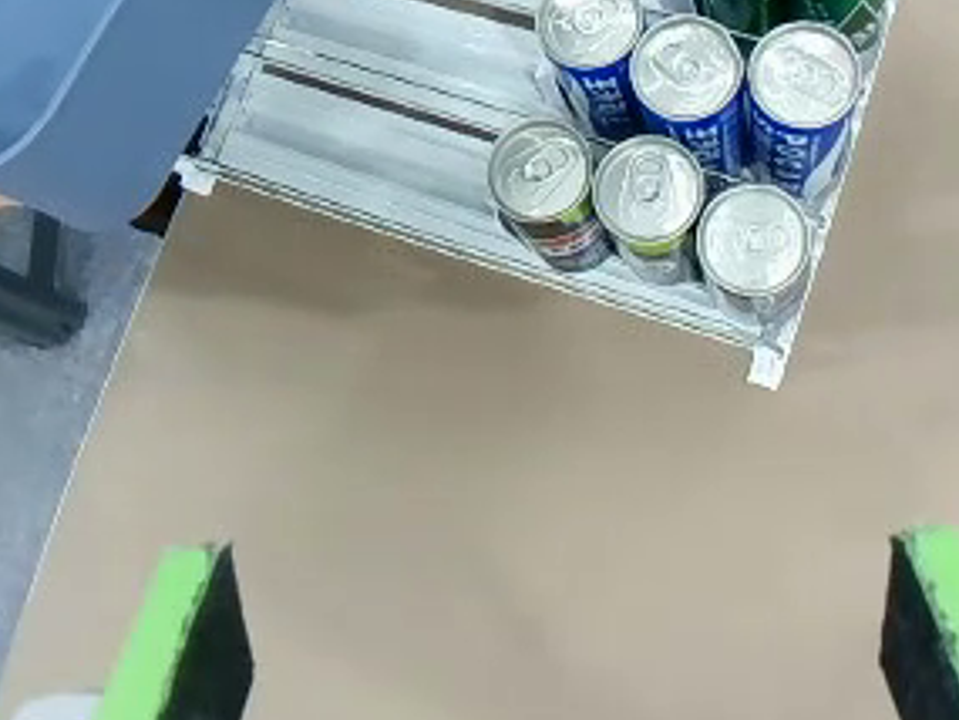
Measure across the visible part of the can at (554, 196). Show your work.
True size ≈ 4.4 cm
Edge pixels: (498, 208), (590, 189)
Size in pixels = √((590 - 498)² + (208 - 189)²) = 94 px
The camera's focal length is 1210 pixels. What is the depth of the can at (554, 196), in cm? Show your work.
Distance from the camera = focal length × true size / size in pixels = 1210 × 4.4 / 94 = 56.6 cm
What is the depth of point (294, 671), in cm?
64.2
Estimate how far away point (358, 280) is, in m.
0.697
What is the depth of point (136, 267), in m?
1.684
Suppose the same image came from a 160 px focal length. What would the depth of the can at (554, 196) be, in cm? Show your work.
Distance from the camera = focal length × true size / size in pixels = 160 × 4.4 / 94 = 7.5 cm
